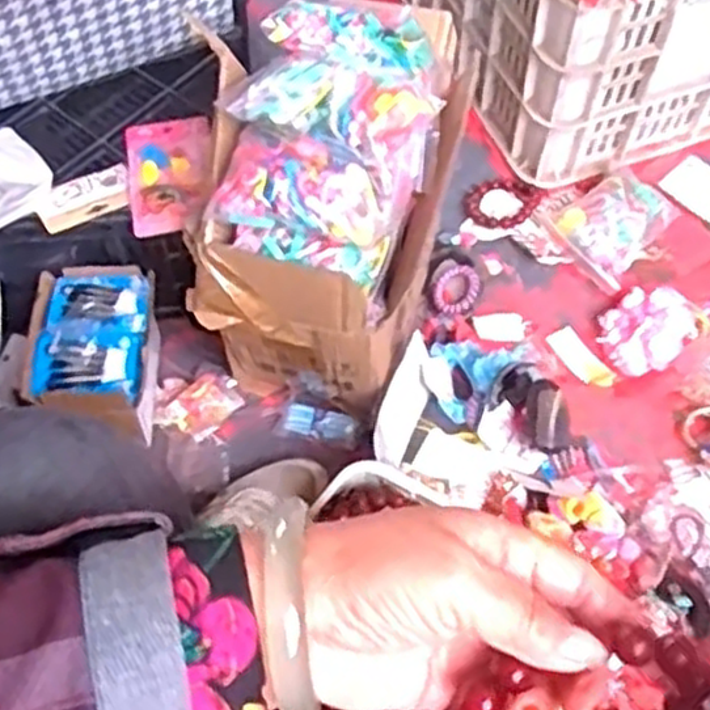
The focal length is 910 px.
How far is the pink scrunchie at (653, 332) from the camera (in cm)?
93.1
